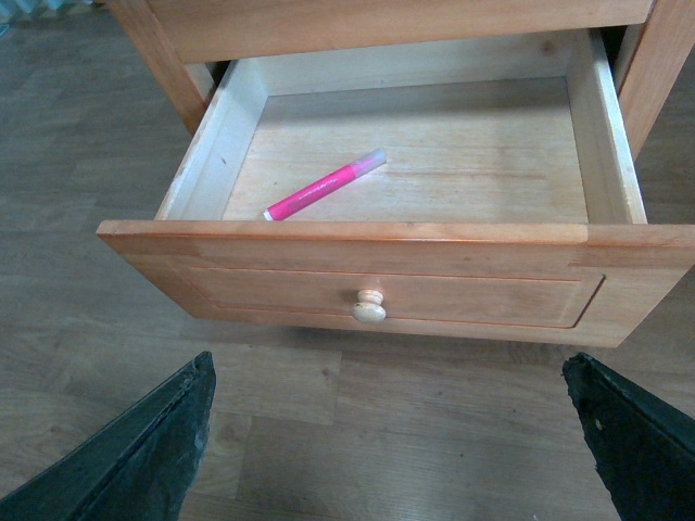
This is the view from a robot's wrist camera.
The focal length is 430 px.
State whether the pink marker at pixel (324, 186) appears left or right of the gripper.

left

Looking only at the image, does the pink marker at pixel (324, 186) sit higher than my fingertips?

yes

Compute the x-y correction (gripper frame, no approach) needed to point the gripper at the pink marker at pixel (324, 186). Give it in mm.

32 mm to the left, then 72 mm down

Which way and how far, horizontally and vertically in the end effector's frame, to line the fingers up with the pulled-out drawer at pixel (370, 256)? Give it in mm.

6 mm to the right, then 62 mm down

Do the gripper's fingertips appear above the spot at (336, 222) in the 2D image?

no

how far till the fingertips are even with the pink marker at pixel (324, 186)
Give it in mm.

~324 mm

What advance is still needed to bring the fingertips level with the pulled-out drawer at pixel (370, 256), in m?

~0.164 m

